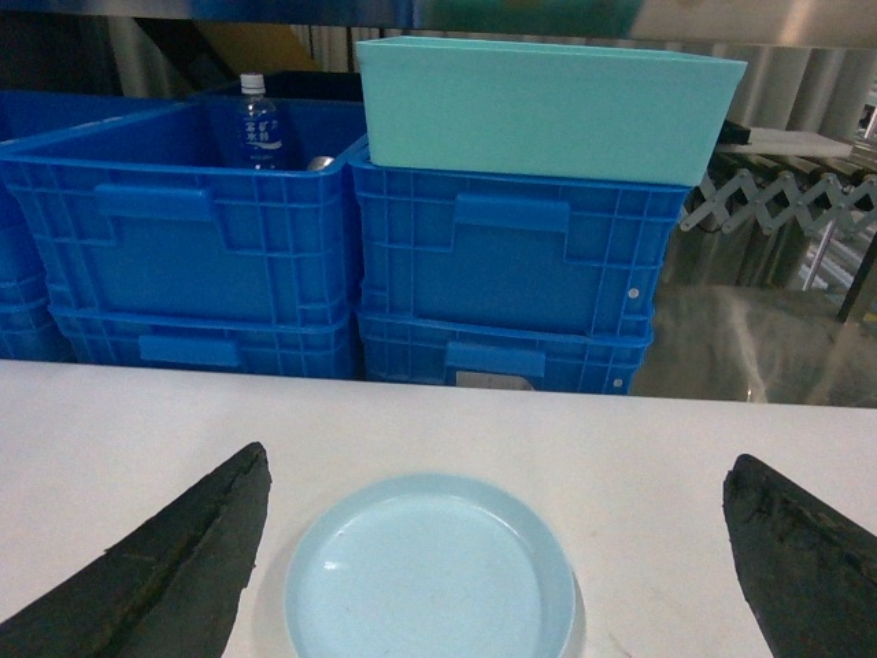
<question>How far forward must the end effector still travel before its fingertips come level with the teal bin @ (540, 102)? Answer in a sentence.</question>
<answer>Ignoring sideways offset, the teal bin @ (540, 102) is ahead of the fingertips along the tool axis by 42.0 cm.</answer>
<question>How far forward must the end effector still travel before its fingertips come level with the tray @ (430, 576)? Answer in a sentence.</question>
<answer>Ignoring sideways offset, the tray @ (430, 576) is ahead of the fingertips along the tool axis by 16.5 cm.</answer>
<question>How far left or right should I steer the arm to line up with the teal bin @ (540, 102)? Answer in a sentence.</question>
<answer>Seen from the wrist camera, the teal bin @ (540, 102) is offset from the fingertips by 6.3 cm right.</answer>
<question>Robot, how far up or down in your own frame do you need to shift to line up with the tray @ (430, 576)? Answer in a sentence.</question>
<answer>To line the gripper up with the tray @ (430, 576) in its own frame, it must move 25.5 cm down.</answer>
